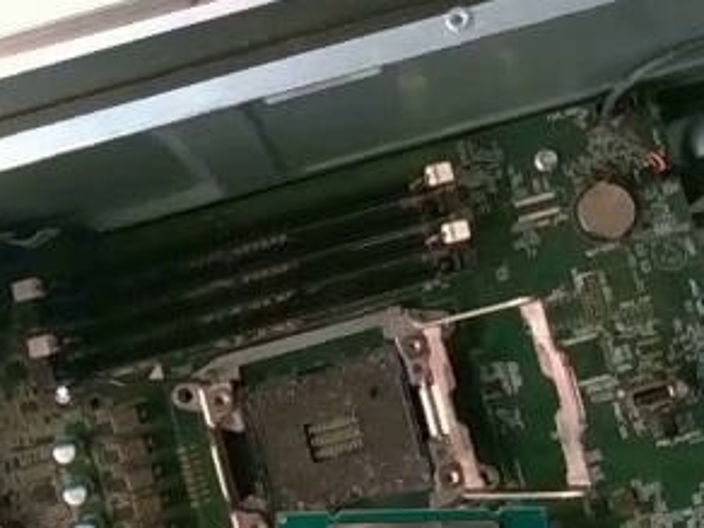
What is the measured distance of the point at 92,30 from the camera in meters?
0.38

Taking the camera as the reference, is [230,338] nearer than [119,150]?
No

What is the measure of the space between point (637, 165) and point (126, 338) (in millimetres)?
193

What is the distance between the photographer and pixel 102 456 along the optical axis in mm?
339

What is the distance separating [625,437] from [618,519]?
0.03m

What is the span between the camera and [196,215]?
344 mm

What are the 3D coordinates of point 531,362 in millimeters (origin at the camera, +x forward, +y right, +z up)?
(338, 63, -35)

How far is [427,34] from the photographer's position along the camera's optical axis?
196 millimetres

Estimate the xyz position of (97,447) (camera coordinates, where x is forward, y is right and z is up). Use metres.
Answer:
(0.339, -0.090, -0.065)

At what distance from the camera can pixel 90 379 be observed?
1.119 ft

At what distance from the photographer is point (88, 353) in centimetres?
34.1

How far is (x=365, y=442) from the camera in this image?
334 millimetres

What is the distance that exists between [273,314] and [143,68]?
0.514 ft

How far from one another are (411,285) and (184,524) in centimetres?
11.6

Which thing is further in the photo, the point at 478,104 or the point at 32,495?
the point at 32,495

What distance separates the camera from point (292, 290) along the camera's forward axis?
341 mm

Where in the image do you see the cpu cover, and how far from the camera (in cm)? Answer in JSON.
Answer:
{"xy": [565, 396], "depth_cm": 33.4}
